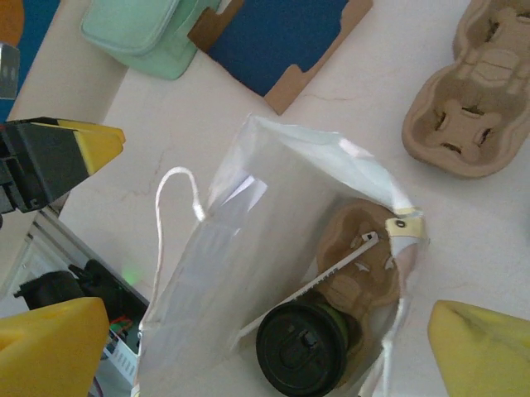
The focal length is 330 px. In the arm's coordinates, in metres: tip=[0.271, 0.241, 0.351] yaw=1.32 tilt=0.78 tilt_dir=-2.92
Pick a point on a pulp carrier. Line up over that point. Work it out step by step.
Pulp carrier: pixel (356, 248)
Where the gripper would land: (379, 279)
Offset right in the image ≈ -0.024 m
Offset up in the image ≈ 0.037 m
Image right, in the arm's axes = (cos(yaw), sin(yaw)) = (cos(1.32), sin(1.32)) = (0.248, 0.969)
Image up, in the arm's axes = (-sin(yaw), cos(yaw)) = (-0.969, 0.248)
Move = offset right * image right + offset up * image up = -0.024 * (0.248, 0.969) + 0.037 * (-0.969, 0.248) = (-0.042, -0.014) m
Goal = tip + move = (0.271, 0.241) + (-0.042, -0.014) = (0.229, 0.227) m
Distance to move = sqrt((-0.042)^2 + (-0.014)^2) = 0.044 m
Already lined up (within 0.02 m)? 0.044 >= 0.02, so no
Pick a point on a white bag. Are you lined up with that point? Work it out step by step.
White bag: pixel (248, 240)
Where the gripper would land: (379, 279)
Offset right in the image ≈ -0.082 m
Offset up in the image ≈ 0.036 m
Image right, in the arm's axes = (cos(yaw), sin(yaw)) = (cos(1.32), sin(1.32)) = (0.248, 0.969)
Image up, in the arm's axes = (-sin(yaw), cos(yaw)) = (-0.969, 0.248)
Move = offset right * image right + offset up * image up = -0.082 * (0.248, 0.969) + 0.036 * (-0.969, 0.248) = (-0.055, -0.071) m
Goal = tip + move = (0.271, 0.241) + (-0.055, -0.071) = (0.216, 0.170) m
Distance to move = sqrt((-0.055)^2 + (-0.071)^2) = 0.090 m
Lined up (within 0.02 m)? 0.090 >= 0.02, so no
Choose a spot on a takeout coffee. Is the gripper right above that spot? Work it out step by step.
Takeout coffee: pixel (302, 349)
Where the gripper would land: (379, 279)
Offset right in the image ≈ -0.060 m
Offset up in the image ≈ -0.060 m
Image right, in the arm's axes = (cos(yaw), sin(yaw)) = (cos(1.32), sin(1.32)) = (0.248, 0.969)
Image up, in the arm's axes = (-sin(yaw), cos(yaw)) = (-0.969, 0.248)
Move = offset right * image right + offset up * image up = -0.060 * (0.248, 0.969) + (-0.060) * (-0.969, 0.248) = (0.043, -0.073) m
Goal = tip + move = (0.271, 0.241) + (0.043, -0.073) = (0.314, 0.168) m
Distance to move = sqrt(0.043^2 + (-0.073)^2) = 0.085 m
Lined up (within 0.02 m)? 0.085 >= 0.02, so no
